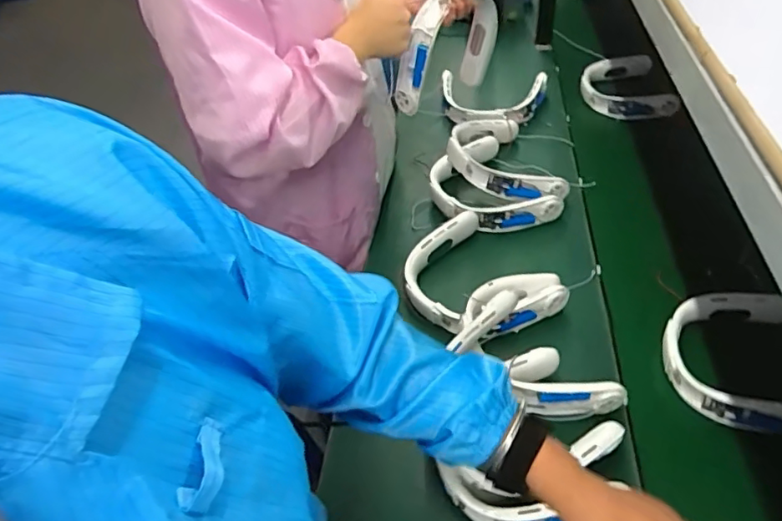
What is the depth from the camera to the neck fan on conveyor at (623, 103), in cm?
133.2
